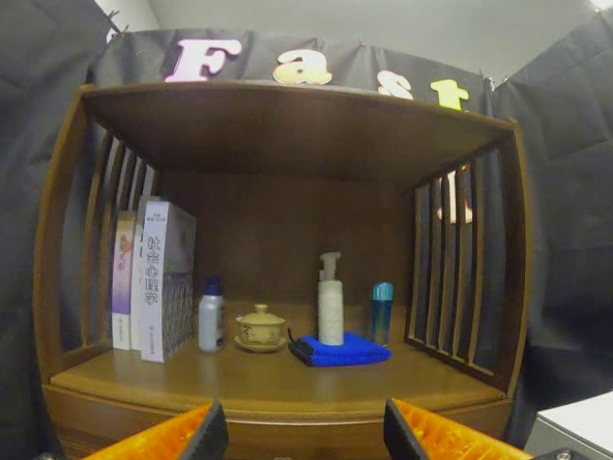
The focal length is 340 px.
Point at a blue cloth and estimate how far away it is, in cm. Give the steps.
Pixel: (352, 353)
Edges: (294, 354), (377, 345)
Apparent size = √((377 − 294)² + (354 − 345)²) = 83 px
Actual size ≈ 13.2 cm
Depth = focal length × actual size / apparent size = 340 × 13.2 / 83 = 54.1 cm
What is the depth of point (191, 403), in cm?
30.6
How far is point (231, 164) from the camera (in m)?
0.59
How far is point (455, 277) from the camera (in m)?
0.49
